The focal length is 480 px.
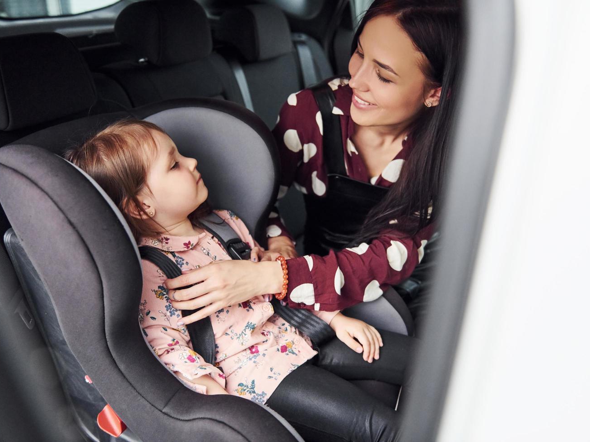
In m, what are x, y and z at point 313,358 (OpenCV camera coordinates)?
(0.04, 0.31, 1.10)

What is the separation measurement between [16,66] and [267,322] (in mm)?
769

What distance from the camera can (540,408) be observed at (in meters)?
0.50

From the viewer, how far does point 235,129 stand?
1108 millimetres

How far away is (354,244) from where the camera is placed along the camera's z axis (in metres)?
1.23

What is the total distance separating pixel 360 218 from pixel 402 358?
41 centimetres

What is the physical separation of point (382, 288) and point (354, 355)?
0.63 ft

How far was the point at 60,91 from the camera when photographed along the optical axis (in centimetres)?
110

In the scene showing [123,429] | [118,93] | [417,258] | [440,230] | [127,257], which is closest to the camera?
[440,230]

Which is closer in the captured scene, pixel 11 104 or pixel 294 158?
pixel 11 104

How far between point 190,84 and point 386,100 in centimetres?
104

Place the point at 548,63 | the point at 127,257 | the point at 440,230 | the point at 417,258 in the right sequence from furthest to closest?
the point at 417,258
the point at 127,257
the point at 440,230
the point at 548,63

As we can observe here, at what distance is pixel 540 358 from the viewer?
48 centimetres

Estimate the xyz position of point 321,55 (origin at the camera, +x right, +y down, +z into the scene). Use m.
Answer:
(0.15, -0.95, 2.77)

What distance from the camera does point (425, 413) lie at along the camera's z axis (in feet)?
1.84

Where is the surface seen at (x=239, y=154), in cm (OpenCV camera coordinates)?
(-13, -16, 113)

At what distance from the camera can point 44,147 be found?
0.87 metres

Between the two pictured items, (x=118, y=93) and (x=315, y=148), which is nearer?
(x=315, y=148)

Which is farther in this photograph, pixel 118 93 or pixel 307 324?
pixel 118 93

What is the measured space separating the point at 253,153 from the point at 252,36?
1246 millimetres

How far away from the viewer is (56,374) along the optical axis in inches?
43.2

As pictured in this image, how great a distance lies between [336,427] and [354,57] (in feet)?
2.78

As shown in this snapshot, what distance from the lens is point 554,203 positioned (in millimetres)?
435
